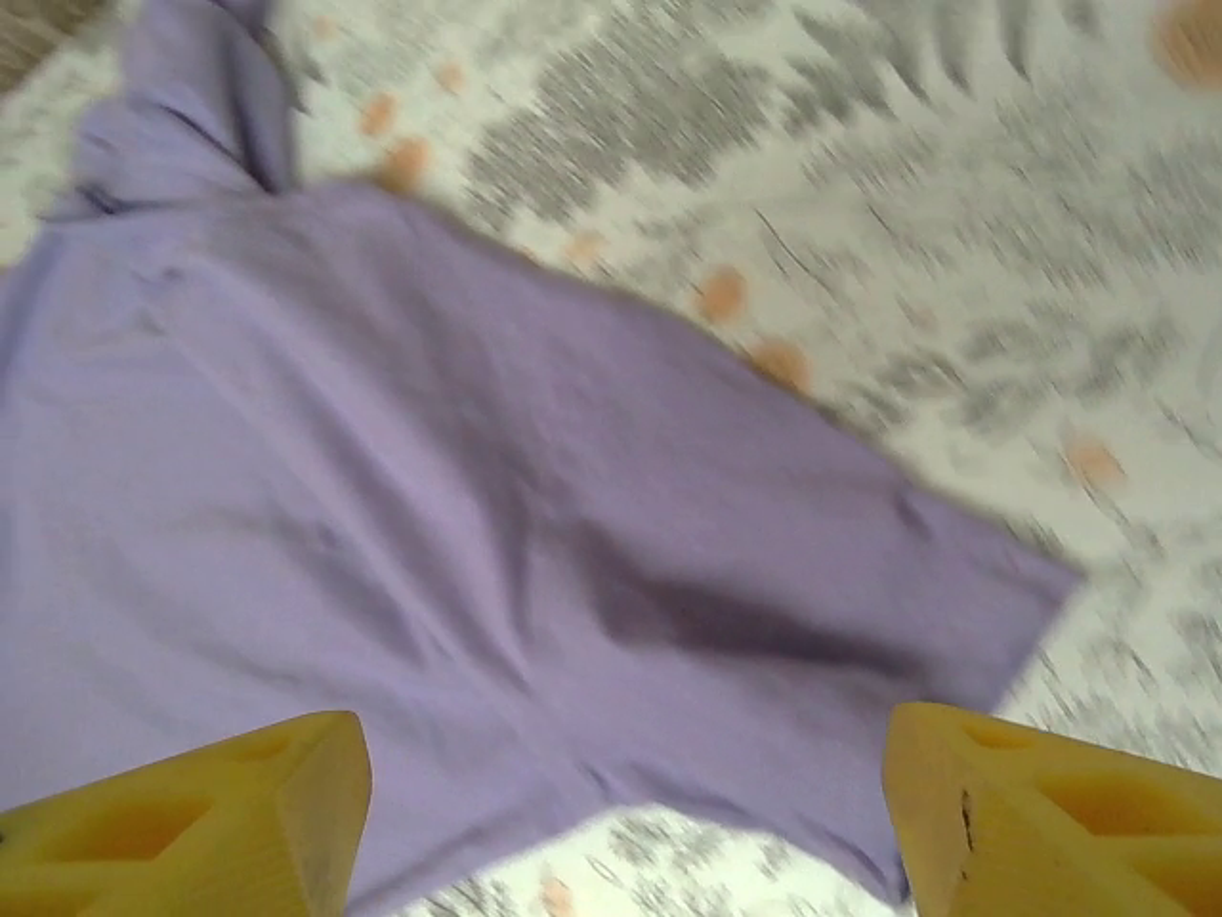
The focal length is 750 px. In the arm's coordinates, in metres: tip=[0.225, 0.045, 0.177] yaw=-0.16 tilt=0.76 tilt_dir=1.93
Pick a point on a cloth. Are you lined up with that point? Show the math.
Cloth: pixel (337, 457)
Going straight down, the gripper lands at: (843, 660)
Error right in the picture ≈ -0.218 m
Error up in the picture ≈ 0.089 m
Picture right, in the arm's axes = (cos(yaw), sin(yaw)) = (cos(-0.16), sin(-0.16)) = (0.987, -0.159)
Picture up, in the arm's axes = (-sin(yaw), cos(yaw)) = (0.159, 0.987)
Move = error right × picture right + error up × picture up = -0.218 × (0.987, -0.159) + 0.089 × (0.159, 0.987) = (-0.201, 0.123) m
Target = tip + move = (0.225, 0.045) + (-0.201, 0.123) = (0.024, 0.168) m
Length of the move = √((-0.201)² + 0.123²) = 0.236 m
Lined up (within 0.02 m)? 0.236 ≥ 0.02, so no
